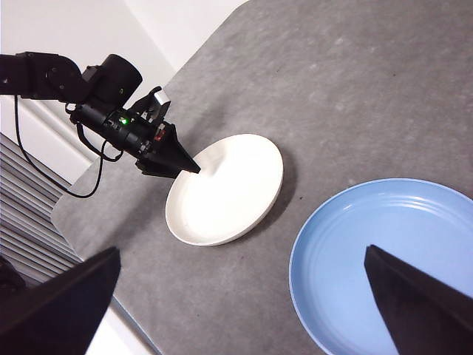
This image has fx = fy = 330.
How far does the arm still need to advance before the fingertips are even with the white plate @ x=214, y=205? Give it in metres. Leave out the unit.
0.348
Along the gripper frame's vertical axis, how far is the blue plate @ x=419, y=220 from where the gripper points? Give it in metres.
0.094 down
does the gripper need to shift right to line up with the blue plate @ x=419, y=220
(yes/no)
yes
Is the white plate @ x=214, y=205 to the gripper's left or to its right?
left
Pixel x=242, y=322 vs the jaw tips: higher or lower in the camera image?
lower
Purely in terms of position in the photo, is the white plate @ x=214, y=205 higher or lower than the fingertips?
higher
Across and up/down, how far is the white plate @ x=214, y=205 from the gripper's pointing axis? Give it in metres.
0.042 to the left, 0.150 down
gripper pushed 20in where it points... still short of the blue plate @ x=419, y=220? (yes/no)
no
